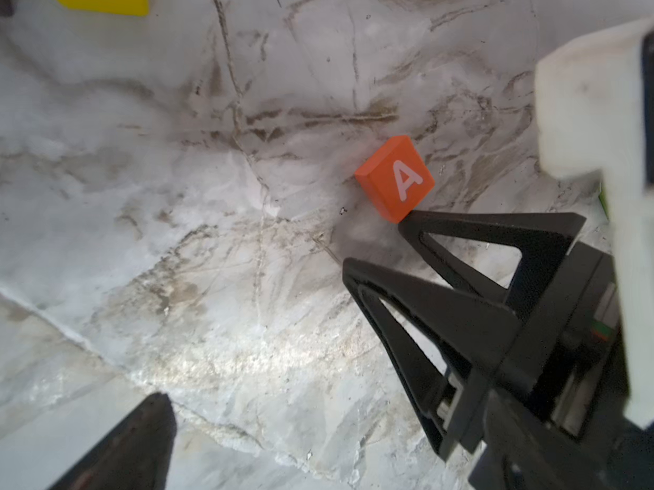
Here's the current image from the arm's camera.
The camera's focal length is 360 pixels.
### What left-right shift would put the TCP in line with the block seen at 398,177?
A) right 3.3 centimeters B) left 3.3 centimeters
A

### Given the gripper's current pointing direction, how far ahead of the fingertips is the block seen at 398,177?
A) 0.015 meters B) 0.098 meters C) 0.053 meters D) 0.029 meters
B

